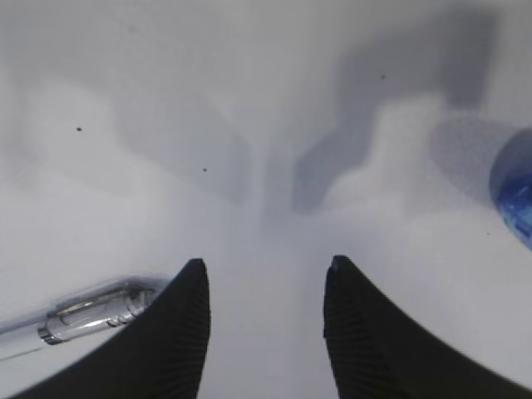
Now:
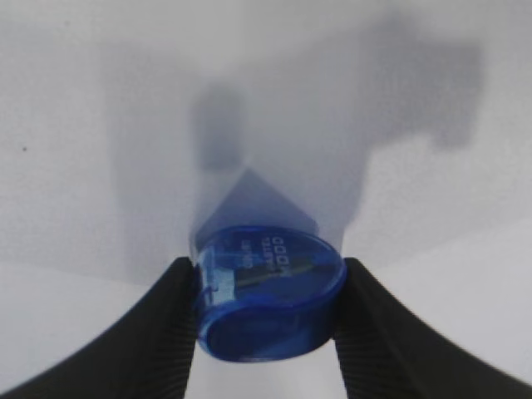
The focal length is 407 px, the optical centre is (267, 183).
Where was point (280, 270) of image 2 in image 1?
out of view
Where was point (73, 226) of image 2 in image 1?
[394, 152]
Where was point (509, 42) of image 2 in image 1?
out of view
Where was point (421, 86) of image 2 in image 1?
out of view
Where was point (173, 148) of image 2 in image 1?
[508, 95]
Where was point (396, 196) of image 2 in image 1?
out of view
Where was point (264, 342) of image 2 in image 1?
out of view
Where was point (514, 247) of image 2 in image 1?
out of view
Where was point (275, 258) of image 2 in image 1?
out of view
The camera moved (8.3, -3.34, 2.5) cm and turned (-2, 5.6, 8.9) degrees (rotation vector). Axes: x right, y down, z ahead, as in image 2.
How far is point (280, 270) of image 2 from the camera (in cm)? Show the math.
Match in image 1: out of view, so can't triangulate
Depth by eye: about 10.3 cm
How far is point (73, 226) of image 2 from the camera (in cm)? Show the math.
Match in image 1: (394, 152)
Lens distortion: small
Corrected for the turn = (394, 152) rotated by (2, -5.6, -8.9) degrees = (345, 123)
Shift in x = 345 - 73 = 272 px
Pixels from centre = 345 - 267 = 78 px
Depth = (focal length * move right - pixels from centre * move ahead) / shift = (407 * 8.3 - 78 * 2.5) / 272 = (3378.1 - 195) / 272 = 3183.1 / 272 = 11.7 cm
